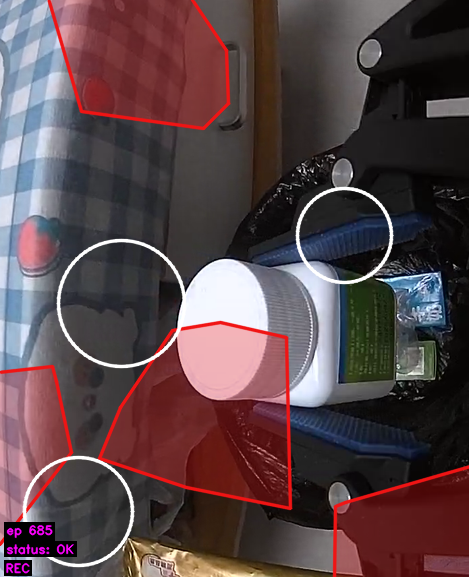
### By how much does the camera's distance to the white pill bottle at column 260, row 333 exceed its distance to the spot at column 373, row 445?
2cm

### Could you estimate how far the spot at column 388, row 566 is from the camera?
6cm

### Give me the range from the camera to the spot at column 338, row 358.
10cm

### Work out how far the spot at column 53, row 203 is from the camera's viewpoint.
17cm

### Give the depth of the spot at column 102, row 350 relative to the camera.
19cm

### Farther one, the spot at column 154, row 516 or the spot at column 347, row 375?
the spot at column 154, row 516

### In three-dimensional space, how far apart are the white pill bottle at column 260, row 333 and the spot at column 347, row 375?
3cm

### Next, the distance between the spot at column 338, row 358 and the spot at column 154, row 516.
40cm

